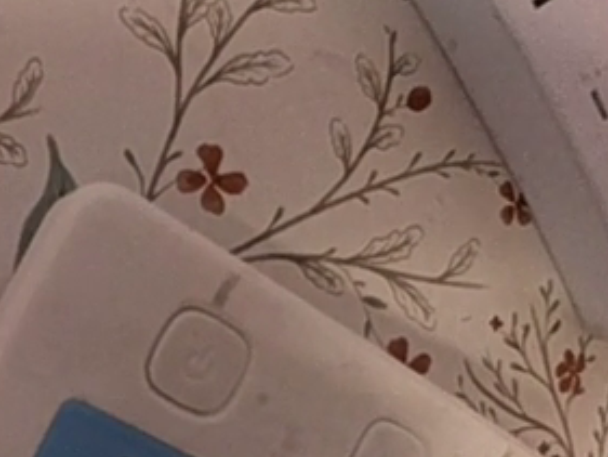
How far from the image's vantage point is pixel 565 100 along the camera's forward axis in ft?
0.53

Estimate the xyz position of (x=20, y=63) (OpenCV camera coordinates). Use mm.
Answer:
(-55, -33, 135)

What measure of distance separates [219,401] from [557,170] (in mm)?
102

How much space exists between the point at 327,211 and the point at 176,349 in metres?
0.06

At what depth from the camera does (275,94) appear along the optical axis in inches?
6.29

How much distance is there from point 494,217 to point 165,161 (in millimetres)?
86

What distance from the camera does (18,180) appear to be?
0.437ft

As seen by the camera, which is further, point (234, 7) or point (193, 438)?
point (234, 7)

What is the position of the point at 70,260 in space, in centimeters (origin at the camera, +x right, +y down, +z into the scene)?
(-3.5, 0.4, 10.7)

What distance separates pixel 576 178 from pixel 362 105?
0.05 m

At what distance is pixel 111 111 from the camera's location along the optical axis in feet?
0.47

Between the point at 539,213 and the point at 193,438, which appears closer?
the point at 193,438

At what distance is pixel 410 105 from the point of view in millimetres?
176

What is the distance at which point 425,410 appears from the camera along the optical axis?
134 millimetres

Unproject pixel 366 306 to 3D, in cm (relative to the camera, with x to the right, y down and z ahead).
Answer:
(1.4, 1.7, 16.5)

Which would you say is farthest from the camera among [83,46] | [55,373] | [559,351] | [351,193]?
[559,351]

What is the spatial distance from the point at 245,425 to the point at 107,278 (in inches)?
1.31

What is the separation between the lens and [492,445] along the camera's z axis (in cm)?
14.1

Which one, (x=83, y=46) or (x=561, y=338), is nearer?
(x=83, y=46)

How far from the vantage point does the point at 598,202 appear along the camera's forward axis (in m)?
0.17

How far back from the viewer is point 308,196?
161mm

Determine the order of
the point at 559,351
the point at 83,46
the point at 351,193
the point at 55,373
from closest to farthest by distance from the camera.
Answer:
the point at 55,373 → the point at 83,46 → the point at 351,193 → the point at 559,351

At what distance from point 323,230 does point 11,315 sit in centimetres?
7.6
